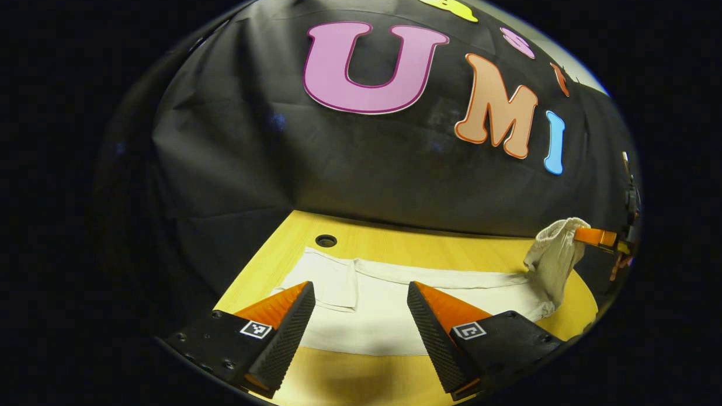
- estimated depth of point <320, 336> (inches): 7
- camera proximity point <321, 324> vs point <334, 342>: point <334, 342>
- measured depth of point <310, 342> (inches): 7
- point <342, 329> distance from lens (inches): 8
- 3D distance between point <342, 329> and point <310, 342> (inches): 2
- point <356, 342> z-depth (inches): 7
- point <409, 340> observed depth (inches): 7
- point-to-point distance point <409, 340>–point <321, 324> (inches): 5
